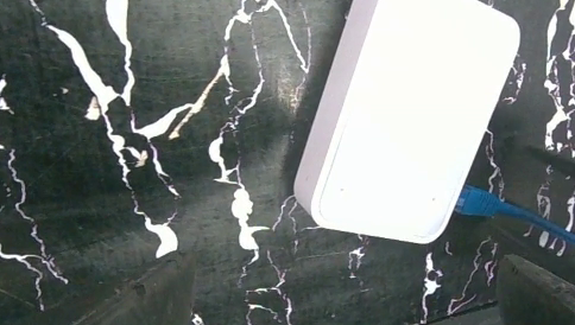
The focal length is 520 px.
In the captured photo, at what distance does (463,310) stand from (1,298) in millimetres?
226

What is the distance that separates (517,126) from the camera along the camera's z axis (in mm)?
251

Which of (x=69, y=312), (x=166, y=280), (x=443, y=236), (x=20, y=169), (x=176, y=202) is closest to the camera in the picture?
(x=69, y=312)

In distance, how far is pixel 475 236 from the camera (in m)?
0.27

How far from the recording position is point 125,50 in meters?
0.19

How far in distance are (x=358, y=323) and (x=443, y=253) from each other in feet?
0.19

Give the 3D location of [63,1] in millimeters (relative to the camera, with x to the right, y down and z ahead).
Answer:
(-70, -50, 176)

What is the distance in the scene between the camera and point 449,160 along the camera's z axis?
216 mm

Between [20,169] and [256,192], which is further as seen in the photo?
[256,192]

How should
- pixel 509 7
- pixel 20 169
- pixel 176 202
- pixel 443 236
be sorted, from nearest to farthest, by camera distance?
pixel 20 169 → pixel 176 202 → pixel 509 7 → pixel 443 236

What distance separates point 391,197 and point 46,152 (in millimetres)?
129

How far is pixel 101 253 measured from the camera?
20.5cm

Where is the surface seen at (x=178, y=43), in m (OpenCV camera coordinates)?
(-0.037, -0.041, 0.191)

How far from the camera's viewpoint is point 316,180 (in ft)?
0.66

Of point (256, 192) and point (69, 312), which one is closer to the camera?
point (69, 312)

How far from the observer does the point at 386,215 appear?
0.700 feet

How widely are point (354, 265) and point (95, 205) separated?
4.64 inches

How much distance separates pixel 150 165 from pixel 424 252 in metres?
0.14

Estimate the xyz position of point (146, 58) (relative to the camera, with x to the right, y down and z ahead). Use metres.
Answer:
(-0.048, -0.036, 0.189)

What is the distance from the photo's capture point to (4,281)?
0.20 metres

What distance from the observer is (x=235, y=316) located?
9.17 inches

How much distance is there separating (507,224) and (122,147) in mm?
200

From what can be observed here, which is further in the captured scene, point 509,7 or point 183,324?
point 509,7
